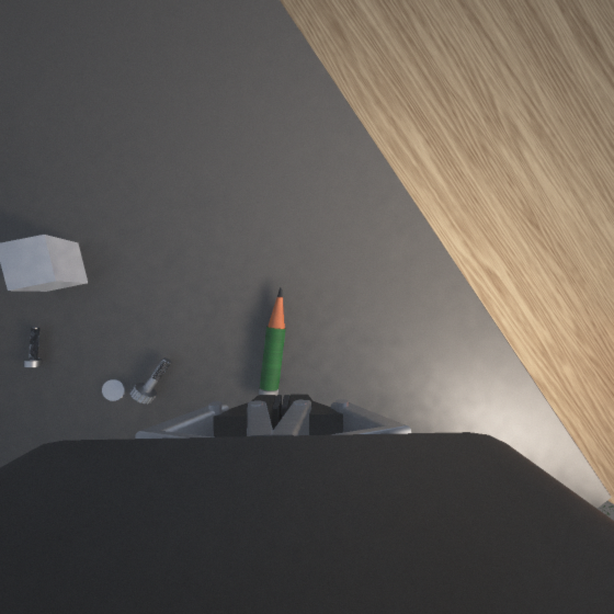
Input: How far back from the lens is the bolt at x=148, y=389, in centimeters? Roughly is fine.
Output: 24
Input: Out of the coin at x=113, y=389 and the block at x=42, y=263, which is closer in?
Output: block
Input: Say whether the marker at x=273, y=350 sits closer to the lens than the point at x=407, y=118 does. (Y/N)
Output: Y.
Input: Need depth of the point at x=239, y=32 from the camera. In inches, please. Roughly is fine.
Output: 10
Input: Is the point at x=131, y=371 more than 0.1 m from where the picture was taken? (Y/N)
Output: Y.
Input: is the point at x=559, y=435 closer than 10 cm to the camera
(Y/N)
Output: N.
